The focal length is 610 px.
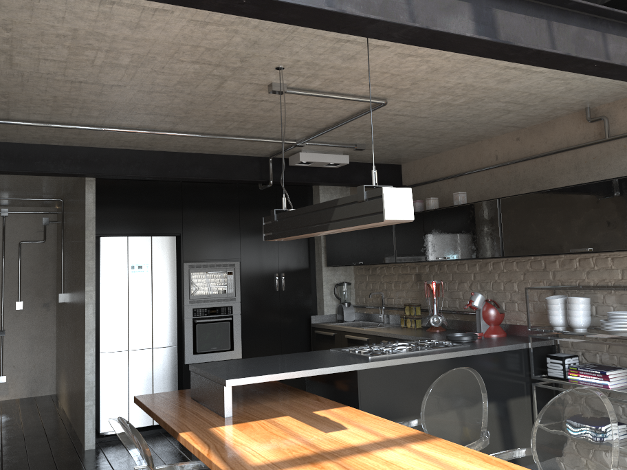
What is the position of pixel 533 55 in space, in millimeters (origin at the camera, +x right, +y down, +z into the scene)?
(841, -688, 2290)

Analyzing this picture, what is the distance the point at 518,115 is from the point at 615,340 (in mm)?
1593

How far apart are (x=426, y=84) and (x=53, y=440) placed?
480cm

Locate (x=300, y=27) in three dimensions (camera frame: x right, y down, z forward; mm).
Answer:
(-53, -863, 2495)

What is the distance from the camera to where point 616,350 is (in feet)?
12.7

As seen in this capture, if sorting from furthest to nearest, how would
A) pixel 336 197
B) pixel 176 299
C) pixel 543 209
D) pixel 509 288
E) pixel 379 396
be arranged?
pixel 336 197 > pixel 176 299 > pixel 509 288 > pixel 543 209 > pixel 379 396

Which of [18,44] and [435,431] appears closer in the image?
[18,44]

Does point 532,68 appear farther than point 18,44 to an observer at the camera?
Yes

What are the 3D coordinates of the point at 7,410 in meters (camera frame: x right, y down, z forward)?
(-3.57, 2.04, 7.24)

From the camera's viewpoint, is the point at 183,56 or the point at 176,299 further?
the point at 176,299

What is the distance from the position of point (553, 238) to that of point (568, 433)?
1.62 metres

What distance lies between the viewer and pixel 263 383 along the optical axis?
13.6ft

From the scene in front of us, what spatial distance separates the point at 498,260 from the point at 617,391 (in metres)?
1.46

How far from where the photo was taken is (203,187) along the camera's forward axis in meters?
6.21

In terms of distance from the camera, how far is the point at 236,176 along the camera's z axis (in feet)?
16.9

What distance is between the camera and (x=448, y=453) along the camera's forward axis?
95.5 inches

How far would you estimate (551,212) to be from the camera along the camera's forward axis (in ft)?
12.6

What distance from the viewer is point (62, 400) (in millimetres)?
7250

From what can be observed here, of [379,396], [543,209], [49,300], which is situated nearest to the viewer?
[379,396]

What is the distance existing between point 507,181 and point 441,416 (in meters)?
2.23

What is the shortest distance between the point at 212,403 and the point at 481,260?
8.51ft

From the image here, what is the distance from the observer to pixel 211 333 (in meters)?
6.13

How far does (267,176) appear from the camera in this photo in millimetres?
5273
